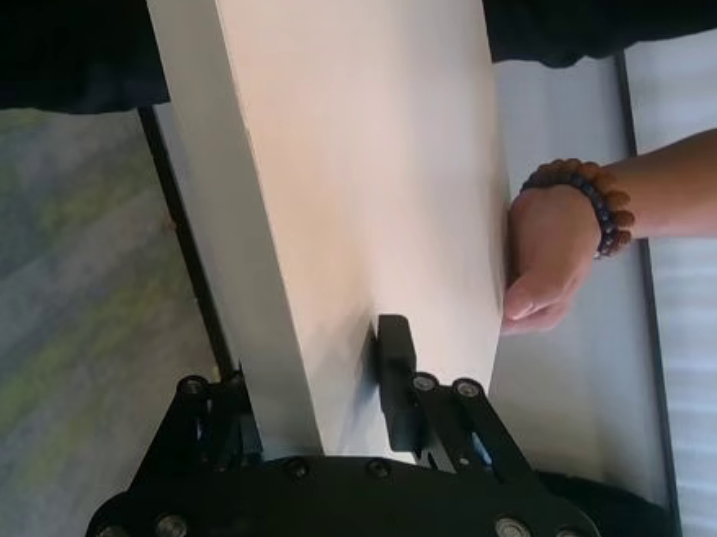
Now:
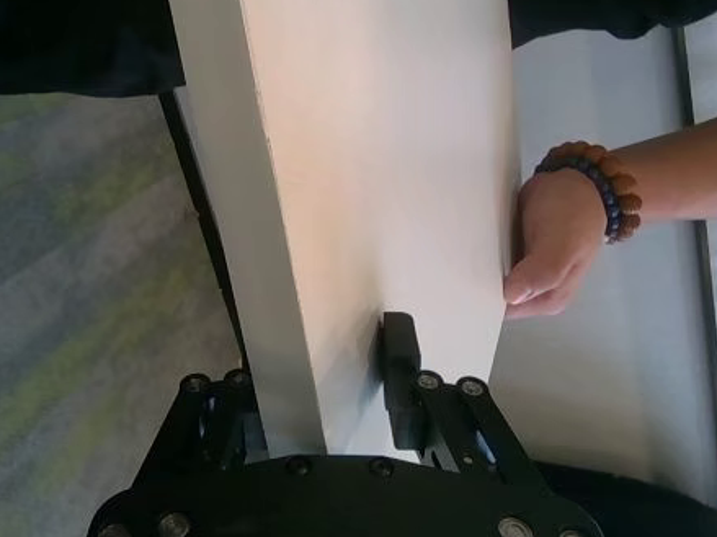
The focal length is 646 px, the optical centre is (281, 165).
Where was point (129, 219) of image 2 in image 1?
[108, 230]
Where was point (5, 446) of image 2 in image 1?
out of view
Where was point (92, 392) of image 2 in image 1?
[70, 396]
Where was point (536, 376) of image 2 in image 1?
[495, 382]
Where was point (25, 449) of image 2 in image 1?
[5, 450]
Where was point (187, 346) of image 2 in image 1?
[161, 353]
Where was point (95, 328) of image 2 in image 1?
[74, 335]
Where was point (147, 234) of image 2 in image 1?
[125, 244]
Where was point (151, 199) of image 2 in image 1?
[128, 212]
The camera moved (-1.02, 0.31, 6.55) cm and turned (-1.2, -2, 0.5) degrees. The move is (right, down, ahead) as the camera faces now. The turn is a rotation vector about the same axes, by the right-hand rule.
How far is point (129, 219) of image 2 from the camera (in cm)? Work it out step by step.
In image 1: (108, 230)
Lens distortion: small
Corrected for the turn = (108, 230) rotated by (1.2, 2, -0.5) degrees = (133, 217)
Disparity in x = 133 − 129 = 4 px, too small to triangulate
Estimated depth ≈ 118.0 cm
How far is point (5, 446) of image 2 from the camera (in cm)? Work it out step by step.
In image 1: out of view, so can't triangulate
Estimated depth ≈ 90.3 cm
